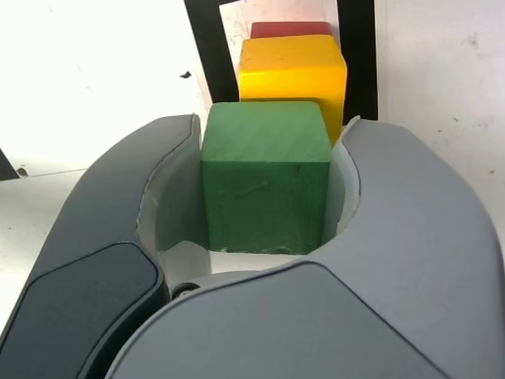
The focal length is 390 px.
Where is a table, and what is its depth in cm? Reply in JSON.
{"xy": [63, 37], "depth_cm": 23.6}
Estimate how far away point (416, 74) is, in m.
0.218
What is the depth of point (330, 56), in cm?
15.1
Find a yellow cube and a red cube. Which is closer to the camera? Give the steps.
Yellow cube: pixel (294, 78), depth ≈ 14.5 cm
Red cube: pixel (292, 28), depth ≈ 21.2 cm
Compare the depths: 14.5 < 21.2
Closer to the camera: yellow cube
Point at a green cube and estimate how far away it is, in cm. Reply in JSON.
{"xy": [263, 178], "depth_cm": 11.3}
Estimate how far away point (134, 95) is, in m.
0.252
